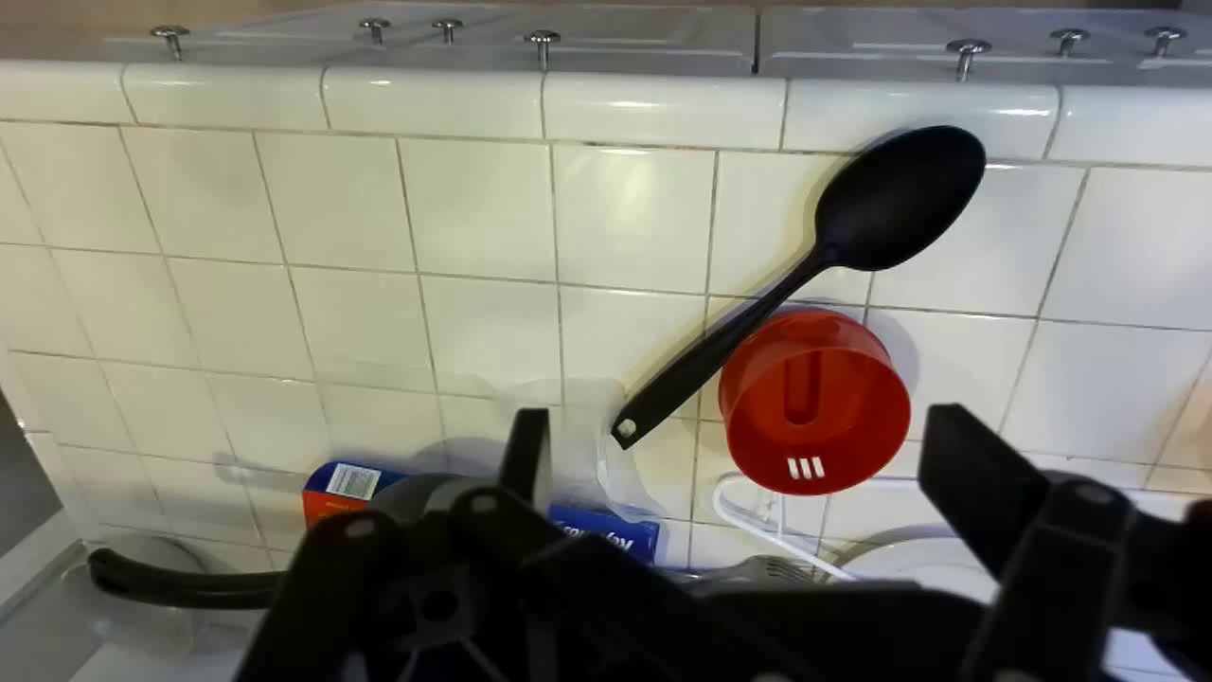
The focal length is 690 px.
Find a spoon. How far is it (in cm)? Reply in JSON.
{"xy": [852, 227], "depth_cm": 43.9}
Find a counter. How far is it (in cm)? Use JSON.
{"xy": [492, 208], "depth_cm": 50.1}
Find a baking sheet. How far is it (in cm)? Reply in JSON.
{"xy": [582, 464], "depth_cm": 60.6}
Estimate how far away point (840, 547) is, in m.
0.597
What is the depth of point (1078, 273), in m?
0.445
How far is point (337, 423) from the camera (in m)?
0.638
